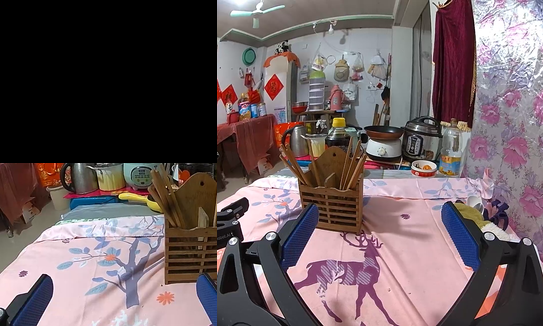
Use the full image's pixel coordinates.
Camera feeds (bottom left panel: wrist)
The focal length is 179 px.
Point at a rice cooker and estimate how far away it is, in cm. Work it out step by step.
Position in the image: (141, 167)
Edges: (123, 169), (160, 167)
Size in pixels = √((160 − 123)² + (169 − 167)²) = 37 px
Physical size ≈ 18.8 cm
Depth = focal length × physical size / size in pixels = 179 × 18.8 / 37 = 91.0 cm
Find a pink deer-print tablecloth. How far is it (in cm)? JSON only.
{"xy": [119, 318], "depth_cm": 26.1}
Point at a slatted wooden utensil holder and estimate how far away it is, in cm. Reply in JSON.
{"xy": [202, 251], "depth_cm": 28.8}
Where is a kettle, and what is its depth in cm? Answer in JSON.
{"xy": [76, 174], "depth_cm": 95.5}
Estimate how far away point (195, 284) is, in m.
0.31
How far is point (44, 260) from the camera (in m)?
0.43
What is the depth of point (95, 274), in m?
0.37
